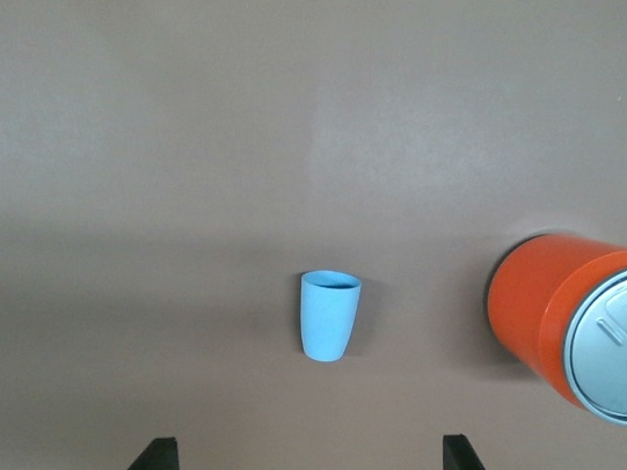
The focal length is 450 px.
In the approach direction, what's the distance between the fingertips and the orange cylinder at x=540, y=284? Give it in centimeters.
Something like 32.6 centimeters.
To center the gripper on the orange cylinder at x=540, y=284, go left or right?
From what I can see, right.
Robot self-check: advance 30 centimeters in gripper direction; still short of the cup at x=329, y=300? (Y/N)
Y
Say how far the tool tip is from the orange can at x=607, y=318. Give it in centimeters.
Distance is 36.5 centimeters.
